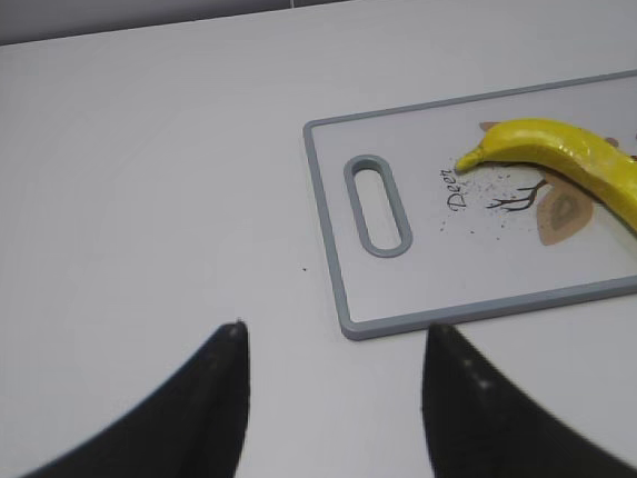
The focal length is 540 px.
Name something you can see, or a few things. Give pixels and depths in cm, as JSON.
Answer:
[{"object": "board", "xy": [435, 315], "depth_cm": 37.8}, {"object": "slot handle", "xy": [378, 205], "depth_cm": 44.9}]

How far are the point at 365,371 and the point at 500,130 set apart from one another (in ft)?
0.760

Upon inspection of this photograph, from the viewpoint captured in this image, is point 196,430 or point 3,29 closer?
point 196,430

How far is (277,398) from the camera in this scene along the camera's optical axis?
359 millimetres

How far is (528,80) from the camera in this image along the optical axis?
0.533 metres

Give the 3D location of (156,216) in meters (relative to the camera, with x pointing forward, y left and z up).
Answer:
(0.467, 0.138, 0.020)

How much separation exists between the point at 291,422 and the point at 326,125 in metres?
0.280

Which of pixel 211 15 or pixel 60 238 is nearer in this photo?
pixel 60 238

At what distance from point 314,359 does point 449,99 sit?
0.952 feet

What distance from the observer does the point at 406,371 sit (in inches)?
14.25

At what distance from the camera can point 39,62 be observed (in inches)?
24.85

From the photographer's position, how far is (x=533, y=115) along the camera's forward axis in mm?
497

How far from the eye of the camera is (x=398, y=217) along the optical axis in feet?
1.422

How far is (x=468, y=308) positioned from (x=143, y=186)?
0.980ft

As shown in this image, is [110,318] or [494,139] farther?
[494,139]

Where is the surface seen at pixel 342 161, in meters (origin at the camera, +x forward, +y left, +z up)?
(0.482, -0.022, 0.069)

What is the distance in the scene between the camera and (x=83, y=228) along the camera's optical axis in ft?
1.528

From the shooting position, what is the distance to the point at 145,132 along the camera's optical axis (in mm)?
537
